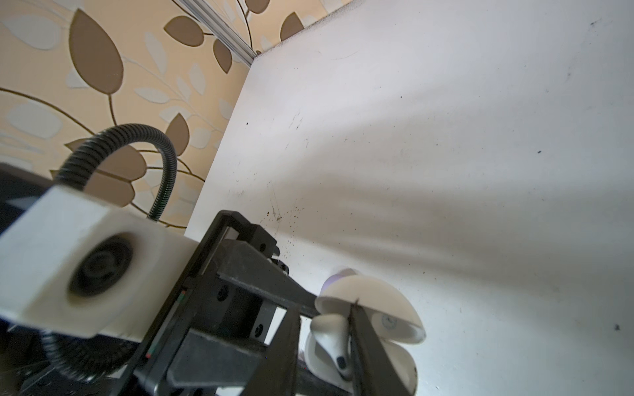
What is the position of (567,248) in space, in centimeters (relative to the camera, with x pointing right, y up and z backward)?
(17.7, -3.9, -16.3)

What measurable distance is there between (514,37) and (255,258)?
32.8cm

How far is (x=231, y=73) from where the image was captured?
0.705 m

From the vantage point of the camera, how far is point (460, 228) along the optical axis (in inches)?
8.19

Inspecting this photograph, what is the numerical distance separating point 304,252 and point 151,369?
0.703ft

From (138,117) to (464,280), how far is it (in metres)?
0.716

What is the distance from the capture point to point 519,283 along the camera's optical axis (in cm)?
17.2

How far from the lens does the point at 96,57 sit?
48.2cm

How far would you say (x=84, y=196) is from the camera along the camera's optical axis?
0.208 feet

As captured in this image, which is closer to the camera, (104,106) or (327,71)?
(327,71)

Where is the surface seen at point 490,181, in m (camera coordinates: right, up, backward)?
(0.153, 0.009, -0.206)

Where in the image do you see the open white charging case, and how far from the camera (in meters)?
(372, 298), 0.096 meters

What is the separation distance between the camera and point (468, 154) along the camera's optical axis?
0.740 ft

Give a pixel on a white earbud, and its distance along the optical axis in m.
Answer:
[331, 342], 0.090 m

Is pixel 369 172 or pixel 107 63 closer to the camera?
pixel 369 172

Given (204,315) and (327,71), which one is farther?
(327,71)

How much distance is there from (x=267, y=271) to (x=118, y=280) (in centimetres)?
6.0

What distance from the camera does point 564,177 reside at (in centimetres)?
17.7

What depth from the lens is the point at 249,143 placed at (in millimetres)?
518
